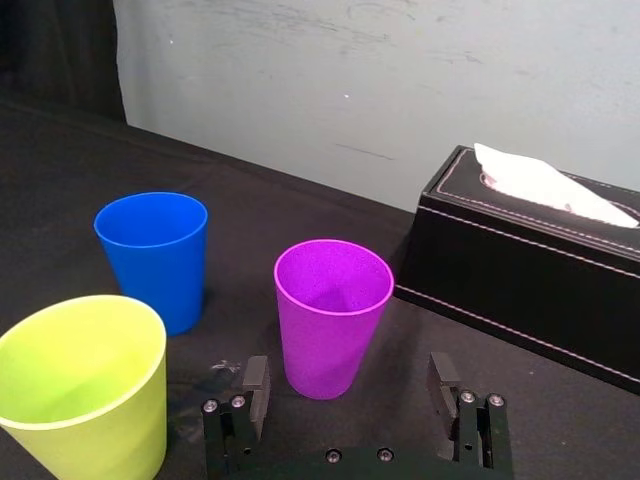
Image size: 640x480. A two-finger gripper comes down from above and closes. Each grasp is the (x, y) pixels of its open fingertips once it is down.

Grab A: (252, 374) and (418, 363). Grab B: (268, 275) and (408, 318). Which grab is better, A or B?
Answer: B

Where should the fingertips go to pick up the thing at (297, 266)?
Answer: [[256, 300], [401, 323]]

